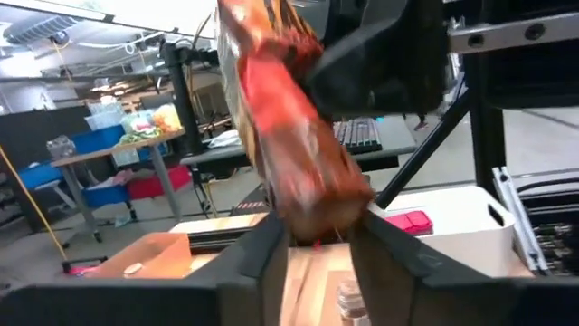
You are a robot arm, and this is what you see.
[request] Which side of the photo, bottom or top, should a crop start from so that the jar located at [350, 302] disappears before the packet located at [270, 50]?
[reply] Bottom
[request] Suppose one were moved onto the camera's line of sight to the other, both keeping their distances. Which of the jar located at [350, 302] or the packet located at [270, 50] would be blocked?
[reply] The jar
[request] Would the packet located at [270, 50] lead if the jar located at [350, 302] and the packet located at [270, 50] got reeled in toward the camera together?
[reply] Yes
